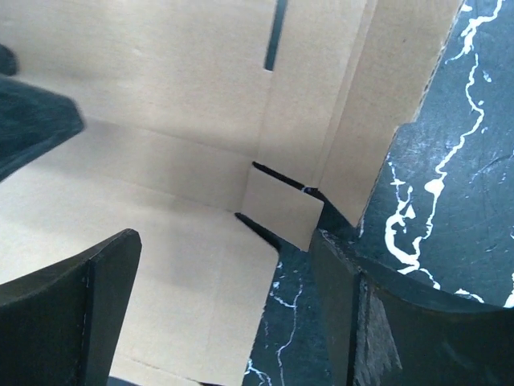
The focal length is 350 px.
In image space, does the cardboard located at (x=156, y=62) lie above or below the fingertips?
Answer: Above.
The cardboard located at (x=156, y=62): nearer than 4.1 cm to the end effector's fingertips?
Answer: No.
